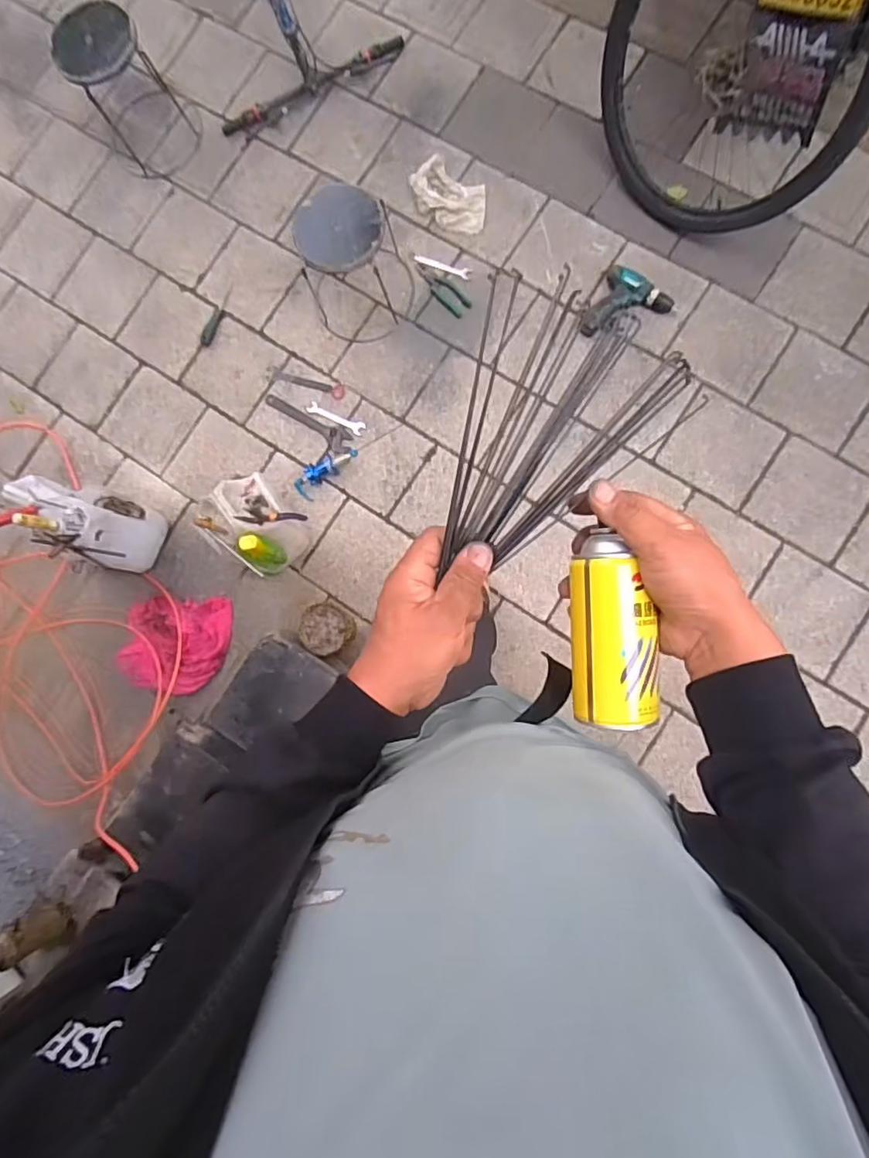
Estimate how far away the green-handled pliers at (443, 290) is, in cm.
159.9
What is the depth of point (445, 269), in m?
1.594
